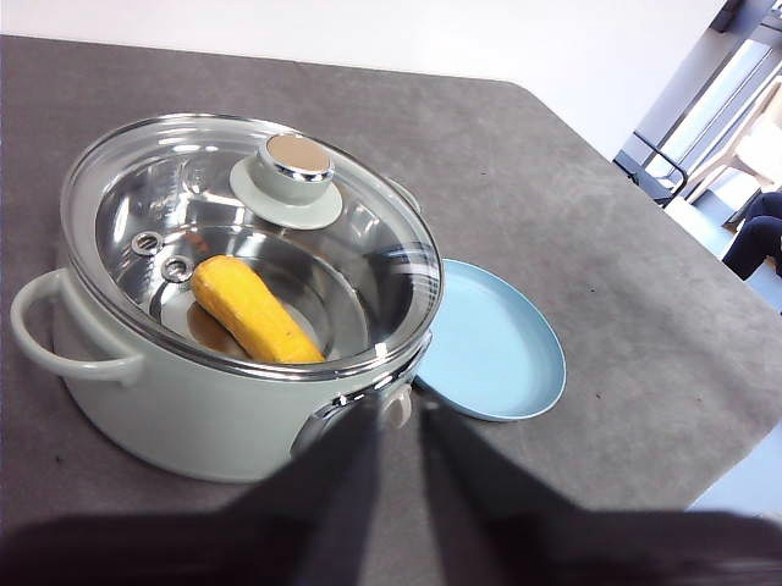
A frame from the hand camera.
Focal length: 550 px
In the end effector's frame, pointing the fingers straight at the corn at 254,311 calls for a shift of 9.8 cm left and 7.1 cm down.
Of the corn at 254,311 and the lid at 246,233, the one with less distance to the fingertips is the corn.
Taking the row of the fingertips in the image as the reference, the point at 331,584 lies below it.
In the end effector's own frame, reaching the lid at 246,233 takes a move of 11.6 cm left, 3.3 cm down and 29.5 cm forward.
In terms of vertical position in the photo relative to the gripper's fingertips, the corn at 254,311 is further up.
